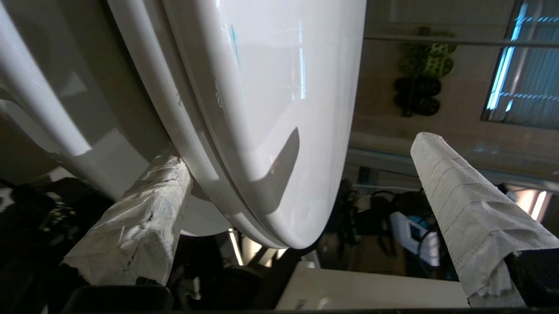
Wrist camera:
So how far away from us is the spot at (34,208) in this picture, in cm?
37.7

